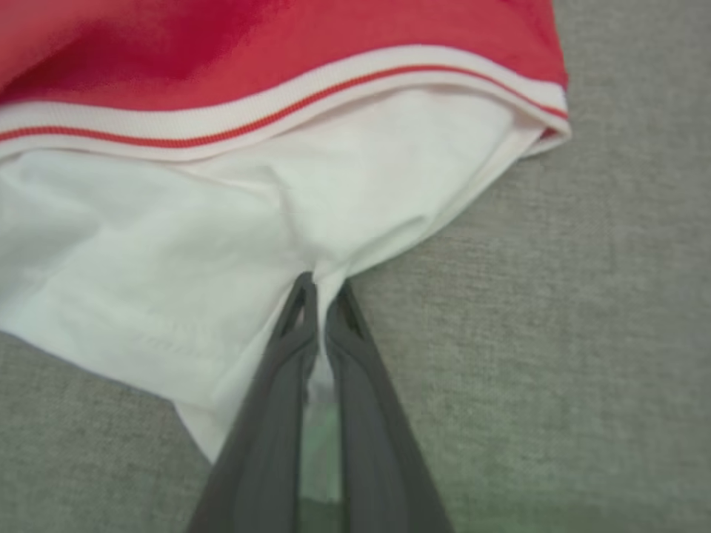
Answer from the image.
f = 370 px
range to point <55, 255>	0.08 m.
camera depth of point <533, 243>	0.10 m.
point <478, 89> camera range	0.10 m.
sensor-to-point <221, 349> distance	0.08 m.
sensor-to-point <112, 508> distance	0.08 m.
